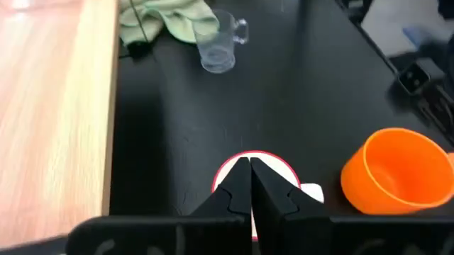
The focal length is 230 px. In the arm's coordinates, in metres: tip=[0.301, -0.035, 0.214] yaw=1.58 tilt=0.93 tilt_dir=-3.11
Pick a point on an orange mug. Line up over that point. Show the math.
Orange mug: pixel (398, 173)
Where the gripper would land: (244, 238)
Gap right in the image: about 0.207 m
Gap up in the image: about 0.071 m
Image right, in the arm's axes = (cos(yaw), sin(yaw)) = (cos(1.58), sin(1.58)) = (-0.009, 1.000)
Image up, in the arm's axes = (-sin(yaw), cos(yaw)) = (-1.000, -0.009)
Move = gap right * image right + gap up * image up = 0.207 * (-0.009, 1.000) + 0.071 * (-1.000, -0.009) = (-0.073, 0.206) m
Goal = tip + move = (0.301, -0.035) + (-0.073, 0.206) = (0.228, 0.171) m
Length of the move = sqrt((-0.073)^2 + 0.206^2) = 0.219 m
Already lined up (within 0.02 m)? 0.219 >= 0.02, so no
